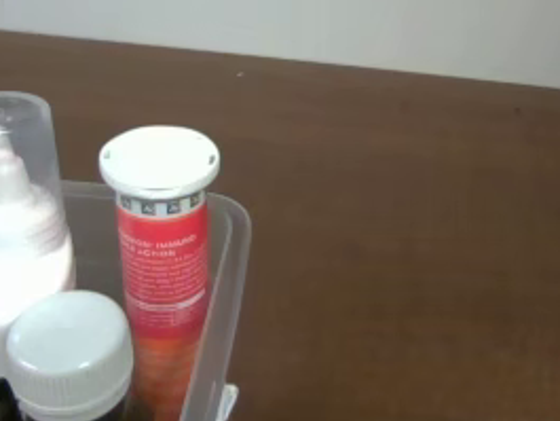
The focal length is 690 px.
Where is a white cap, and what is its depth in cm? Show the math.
Position in the image: (70, 350)
Edge pixels: (7, 358), (132, 358)
Size in the image = 132 - 7 = 125 px
Actual size ~ 2.9 cm
Distance from the camera = focal length * actual size / size in the image = 690 * 2.9 / 125 = 16.0 cm
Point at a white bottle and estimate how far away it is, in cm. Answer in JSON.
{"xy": [13, 227], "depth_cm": 20.4}
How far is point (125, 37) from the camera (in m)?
0.635
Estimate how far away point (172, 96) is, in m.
0.546
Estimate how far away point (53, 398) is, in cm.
16.6
